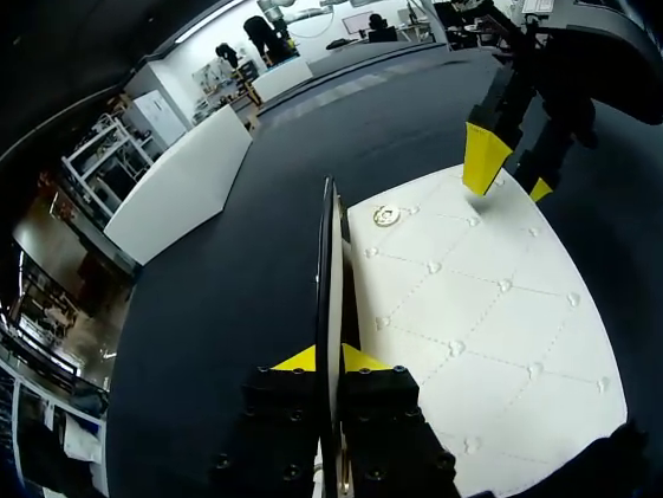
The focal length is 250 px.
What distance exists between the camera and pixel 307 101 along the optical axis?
29.91 inches

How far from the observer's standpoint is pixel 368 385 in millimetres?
75

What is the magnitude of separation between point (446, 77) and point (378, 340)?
0.65 meters

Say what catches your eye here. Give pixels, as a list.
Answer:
- gold clasp (387, 218)

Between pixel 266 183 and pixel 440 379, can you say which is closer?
pixel 440 379

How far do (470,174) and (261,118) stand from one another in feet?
3.54

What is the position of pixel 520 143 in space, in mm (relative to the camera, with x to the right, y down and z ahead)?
(244, -139, 234)

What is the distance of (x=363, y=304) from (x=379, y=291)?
13mm

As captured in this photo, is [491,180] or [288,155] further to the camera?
[288,155]

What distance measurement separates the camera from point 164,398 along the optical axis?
0.22 m

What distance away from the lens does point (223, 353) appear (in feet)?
0.75

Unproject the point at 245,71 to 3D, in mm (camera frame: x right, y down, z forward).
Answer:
(-1687, -3520, 3817)

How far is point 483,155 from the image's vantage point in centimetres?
12.4

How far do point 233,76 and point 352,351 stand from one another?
554.6cm

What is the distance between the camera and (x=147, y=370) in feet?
0.86

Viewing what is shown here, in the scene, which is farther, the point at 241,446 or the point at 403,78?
the point at 403,78

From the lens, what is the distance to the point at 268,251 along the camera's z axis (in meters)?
0.30

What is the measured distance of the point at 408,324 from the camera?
124 millimetres
